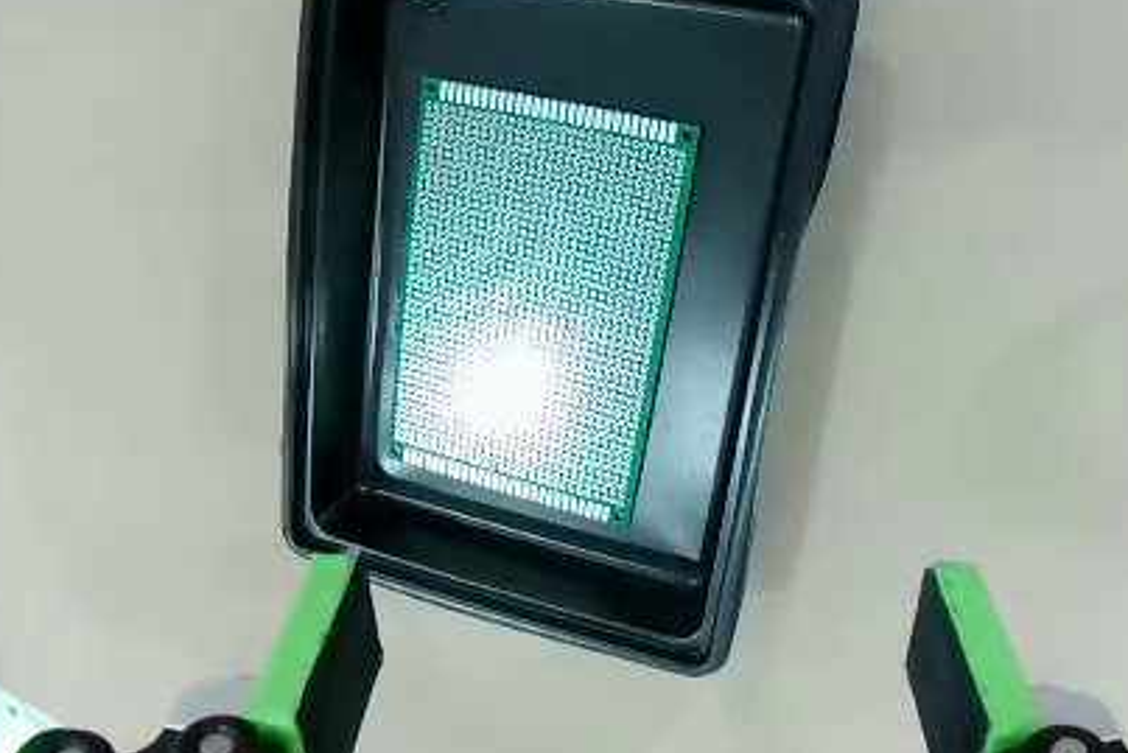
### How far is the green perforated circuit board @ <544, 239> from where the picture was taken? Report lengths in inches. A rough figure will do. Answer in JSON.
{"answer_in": 11}

